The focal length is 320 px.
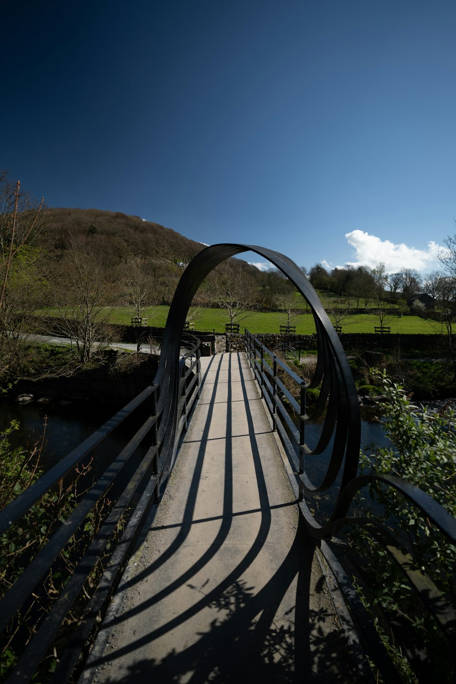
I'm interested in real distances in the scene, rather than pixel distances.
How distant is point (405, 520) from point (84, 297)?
17.5m

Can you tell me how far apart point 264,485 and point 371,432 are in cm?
1014

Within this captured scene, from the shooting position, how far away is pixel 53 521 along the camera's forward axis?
11.2 ft

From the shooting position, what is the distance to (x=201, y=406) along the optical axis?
5.41 m

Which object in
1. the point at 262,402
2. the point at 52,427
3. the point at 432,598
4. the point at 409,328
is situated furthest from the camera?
the point at 409,328

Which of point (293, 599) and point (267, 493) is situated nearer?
point (293, 599)

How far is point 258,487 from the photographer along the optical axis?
9.59 feet

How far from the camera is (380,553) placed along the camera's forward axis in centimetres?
152

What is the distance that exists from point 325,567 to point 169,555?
99cm

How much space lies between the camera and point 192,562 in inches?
81.0

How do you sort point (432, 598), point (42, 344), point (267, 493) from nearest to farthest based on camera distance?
point (432, 598) < point (267, 493) < point (42, 344)

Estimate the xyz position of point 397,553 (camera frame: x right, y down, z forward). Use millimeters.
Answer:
(581, 726, 1103)

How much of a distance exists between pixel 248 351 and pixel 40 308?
39.7 feet

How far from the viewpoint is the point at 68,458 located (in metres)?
1.21

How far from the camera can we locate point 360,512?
5.89 m

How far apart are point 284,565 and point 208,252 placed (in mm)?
2697

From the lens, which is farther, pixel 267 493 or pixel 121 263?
pixel 121 263

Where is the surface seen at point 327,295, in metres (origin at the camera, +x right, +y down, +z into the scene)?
(14.25, -6.68, 46.00)

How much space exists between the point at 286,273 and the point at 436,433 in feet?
4.86

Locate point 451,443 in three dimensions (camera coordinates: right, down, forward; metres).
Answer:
(1.33, 0.60, 1.92)

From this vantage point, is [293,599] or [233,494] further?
[233,494]

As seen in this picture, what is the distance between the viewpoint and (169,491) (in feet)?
9.42

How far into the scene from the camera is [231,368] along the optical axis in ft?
30.0
